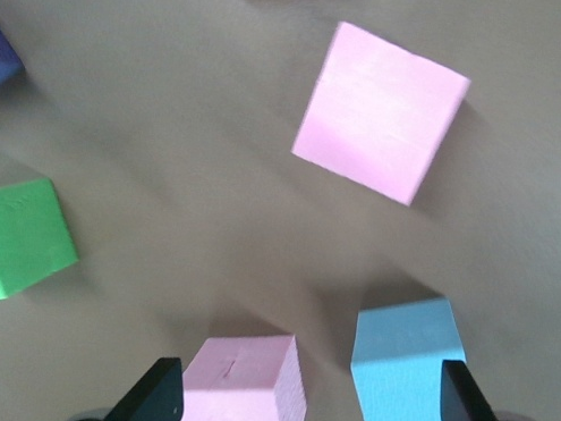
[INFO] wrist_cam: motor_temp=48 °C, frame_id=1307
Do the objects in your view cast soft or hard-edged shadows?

They cast soft, blurry-edged shadows on the surface.

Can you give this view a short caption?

Colored blocks on a grayish-brown surface

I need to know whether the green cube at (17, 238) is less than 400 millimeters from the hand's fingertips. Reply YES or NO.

YES

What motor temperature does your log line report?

The log line reports a motor temperature of 48 °C.

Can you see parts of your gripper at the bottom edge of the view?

Yes, two dark gripper fingers show at the bottom edge.

